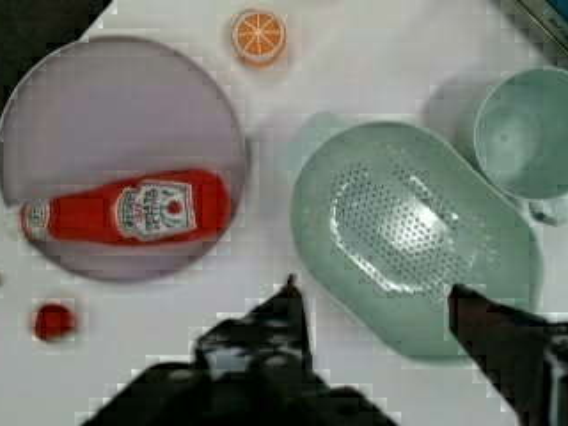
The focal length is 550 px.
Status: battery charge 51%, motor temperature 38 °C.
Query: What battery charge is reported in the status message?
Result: The reported battery charge is 51%.
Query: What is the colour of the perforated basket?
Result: Pale green
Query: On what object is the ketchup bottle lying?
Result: A round plate
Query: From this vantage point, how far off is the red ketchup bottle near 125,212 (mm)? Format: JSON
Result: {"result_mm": 522}
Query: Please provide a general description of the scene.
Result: Several kitchen-related items are arranged on a pale surface and viewed from above, including a ketchup bottle, a perforated basket and a cup. A small item resembling a cut citrus fruit and another small item are also visible. Dark gripper fingers extend into the lower part of the view.
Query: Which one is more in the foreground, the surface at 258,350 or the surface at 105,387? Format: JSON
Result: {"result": "surface at 258,350"}
